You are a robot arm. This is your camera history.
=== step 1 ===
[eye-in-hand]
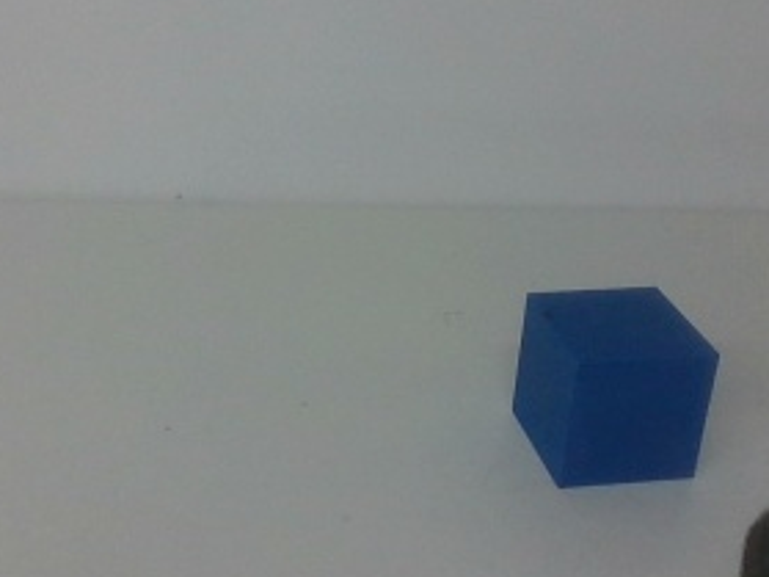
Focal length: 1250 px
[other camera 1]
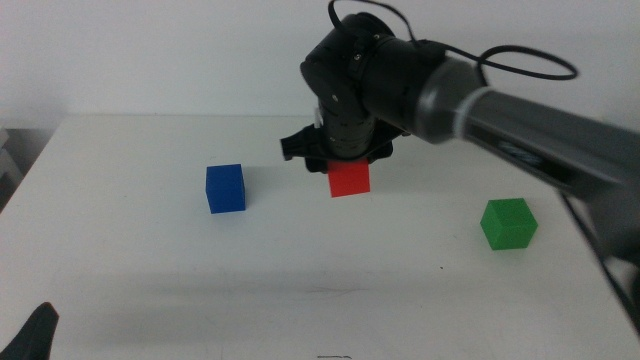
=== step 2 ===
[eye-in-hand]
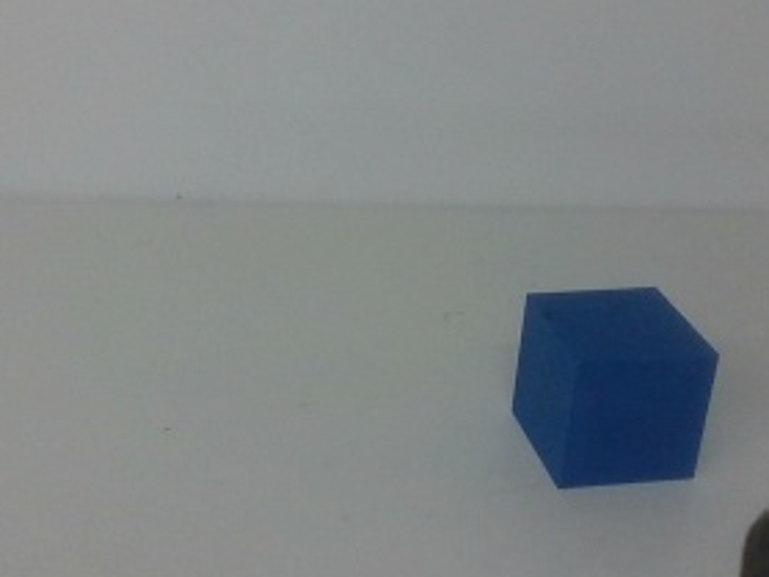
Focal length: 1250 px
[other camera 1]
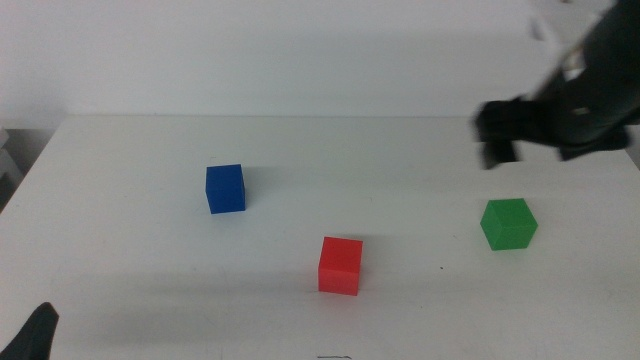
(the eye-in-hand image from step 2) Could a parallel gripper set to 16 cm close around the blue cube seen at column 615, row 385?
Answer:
yes
